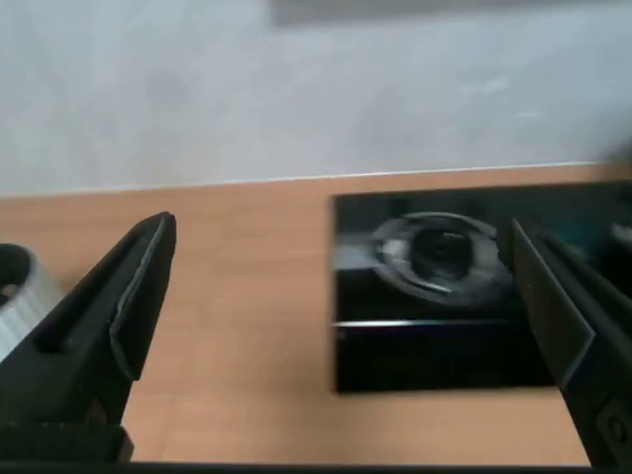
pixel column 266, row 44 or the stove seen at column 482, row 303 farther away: Pixel column 266, row 44.
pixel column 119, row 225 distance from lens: 77 cm.
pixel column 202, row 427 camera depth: 47 cm.
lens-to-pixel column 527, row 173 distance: 83 cm.
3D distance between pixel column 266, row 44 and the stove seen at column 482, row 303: 52 cm.
